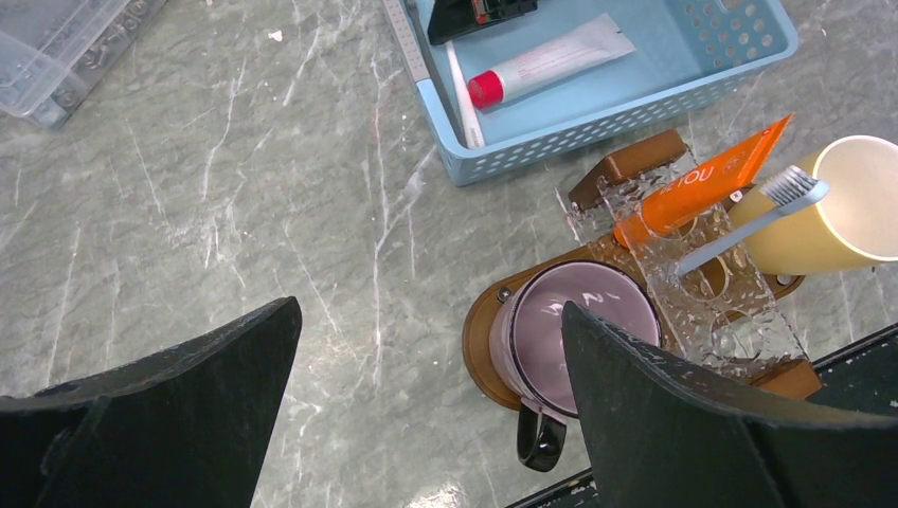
approach-axis distance from the gripper tips to the red cap:
268 mm.
lateral correction for the pale toothbrush at (x=793, y=189):
Right: 148 mm.
distance, fingertips to the tray at (x=708, y=41):
420 mm.
TCP to the pale toothbrush at (x=793, y=189) along tool axis:
60 mm.
the white tube at (x=593, y=42) distance from fingertips:
362 mm.
hand lateral shift for the red cap:
Right: 34 mm.
